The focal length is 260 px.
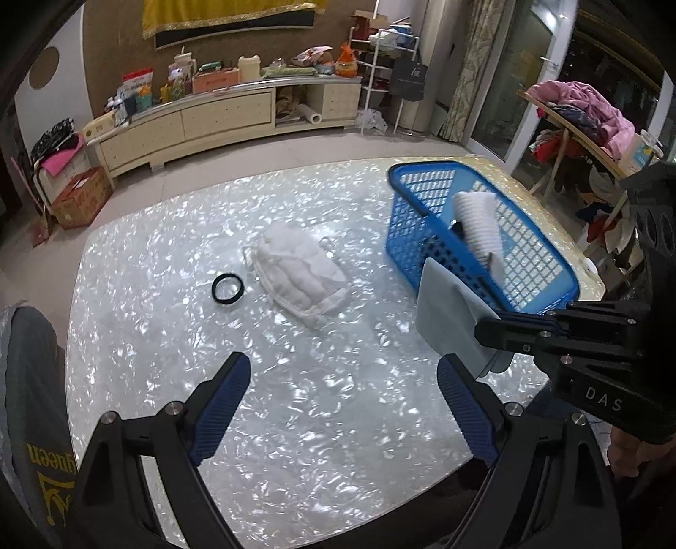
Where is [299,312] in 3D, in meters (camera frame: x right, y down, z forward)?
(-0.052, 0.037, 0.317)

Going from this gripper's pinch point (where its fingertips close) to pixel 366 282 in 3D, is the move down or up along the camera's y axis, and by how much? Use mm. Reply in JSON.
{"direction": "up", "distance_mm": 35}

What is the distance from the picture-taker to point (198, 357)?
26.7cm

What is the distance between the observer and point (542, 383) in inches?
11.38

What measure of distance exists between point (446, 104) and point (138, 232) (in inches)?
91.33

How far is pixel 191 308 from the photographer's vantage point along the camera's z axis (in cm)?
30.2

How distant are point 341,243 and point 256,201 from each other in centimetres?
17.9

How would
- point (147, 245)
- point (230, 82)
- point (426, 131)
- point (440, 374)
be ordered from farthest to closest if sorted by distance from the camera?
point (426, 131)
point (230, 82)
point (147, 245)
point (440, 374)

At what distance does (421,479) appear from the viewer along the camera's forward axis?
216mm

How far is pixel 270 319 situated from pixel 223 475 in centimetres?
19.9

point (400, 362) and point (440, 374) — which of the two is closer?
point (440, 374)

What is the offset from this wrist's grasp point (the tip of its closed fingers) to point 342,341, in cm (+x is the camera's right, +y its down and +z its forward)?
(0.2, 3.6, 17.5)

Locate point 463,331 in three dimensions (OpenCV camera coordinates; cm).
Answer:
(8.5, 3.4, 16.6)

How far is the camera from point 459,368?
0.309 ft

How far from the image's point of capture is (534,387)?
285 mm

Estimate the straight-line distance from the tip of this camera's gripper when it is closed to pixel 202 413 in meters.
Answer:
0.078

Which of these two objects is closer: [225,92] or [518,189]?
[518,189]

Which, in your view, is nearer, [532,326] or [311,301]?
[532,326]

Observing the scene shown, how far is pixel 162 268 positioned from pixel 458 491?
1.663 ft

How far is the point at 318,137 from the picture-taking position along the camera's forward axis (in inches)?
60.56

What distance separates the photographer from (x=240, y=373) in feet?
0.321

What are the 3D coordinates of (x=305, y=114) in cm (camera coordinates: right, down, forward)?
(-24.6, -115.4, 148.9)

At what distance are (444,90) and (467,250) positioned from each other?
2.223m

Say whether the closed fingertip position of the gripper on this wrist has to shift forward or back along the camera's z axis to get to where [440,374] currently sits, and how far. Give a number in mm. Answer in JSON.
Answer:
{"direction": "back", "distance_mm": 22}

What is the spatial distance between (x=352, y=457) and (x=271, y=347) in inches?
6.16

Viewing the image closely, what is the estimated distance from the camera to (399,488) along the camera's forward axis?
21.0cm

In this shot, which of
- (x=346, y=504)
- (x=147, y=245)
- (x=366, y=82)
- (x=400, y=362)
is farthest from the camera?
(x=366, y=82)
